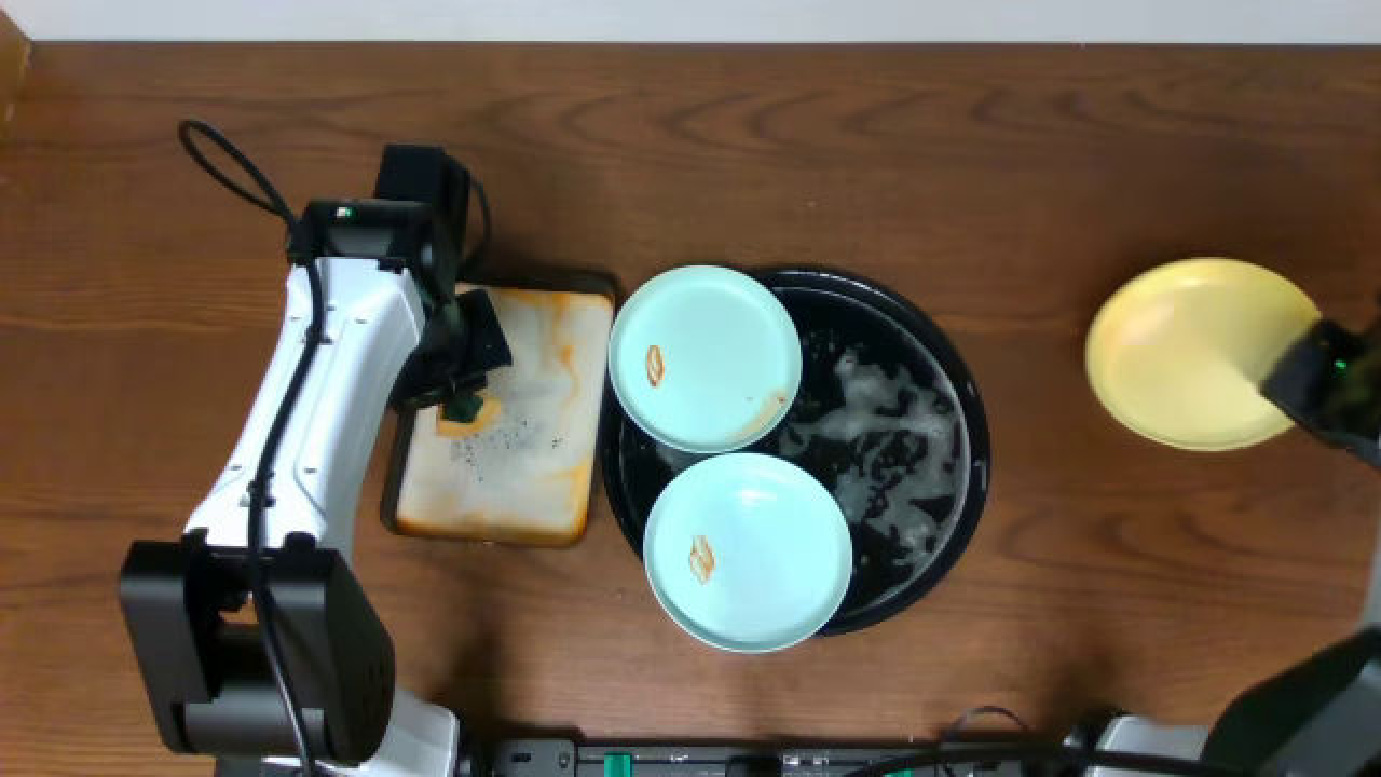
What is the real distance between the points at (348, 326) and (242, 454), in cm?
8.7
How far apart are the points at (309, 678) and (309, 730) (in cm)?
3.2
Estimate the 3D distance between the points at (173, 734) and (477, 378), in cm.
34.7
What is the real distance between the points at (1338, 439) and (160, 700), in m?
0.74
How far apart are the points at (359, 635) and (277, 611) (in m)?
0.05
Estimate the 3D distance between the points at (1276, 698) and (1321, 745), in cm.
3.8
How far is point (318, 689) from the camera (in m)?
0.44
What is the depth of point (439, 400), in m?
0.74
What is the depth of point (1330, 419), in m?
0.68
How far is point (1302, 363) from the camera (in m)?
0.70
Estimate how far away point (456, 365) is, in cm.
71.5
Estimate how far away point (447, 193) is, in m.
0.66
